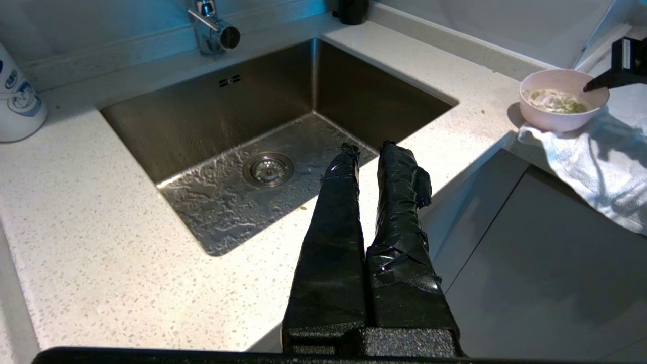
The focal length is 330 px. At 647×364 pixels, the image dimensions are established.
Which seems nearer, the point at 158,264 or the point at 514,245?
the point at 158,264

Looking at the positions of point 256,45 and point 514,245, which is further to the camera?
point 256,45

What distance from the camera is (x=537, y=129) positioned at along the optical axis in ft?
1.73

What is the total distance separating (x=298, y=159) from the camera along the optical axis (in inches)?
30.84

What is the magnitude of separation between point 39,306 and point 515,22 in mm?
825

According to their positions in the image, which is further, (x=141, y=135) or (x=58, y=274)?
(x=141, y=135)

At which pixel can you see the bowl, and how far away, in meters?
[551, 119], 0.501 meters

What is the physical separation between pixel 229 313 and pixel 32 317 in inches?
6.97

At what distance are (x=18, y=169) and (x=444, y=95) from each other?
0.67 metres

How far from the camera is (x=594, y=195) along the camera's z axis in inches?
18.17

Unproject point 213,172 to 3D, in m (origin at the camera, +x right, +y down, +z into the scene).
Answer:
(-0.251, -0.039, 0.739)

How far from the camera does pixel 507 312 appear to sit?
0.77 m

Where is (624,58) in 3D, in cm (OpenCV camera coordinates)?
(40.2, -17.6, 43.5)

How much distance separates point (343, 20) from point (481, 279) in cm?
71.6

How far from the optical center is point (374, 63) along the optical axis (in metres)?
0.70

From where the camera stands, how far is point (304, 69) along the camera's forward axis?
808 millimetres

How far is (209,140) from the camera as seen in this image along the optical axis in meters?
0.73

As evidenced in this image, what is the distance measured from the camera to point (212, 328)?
0.30m
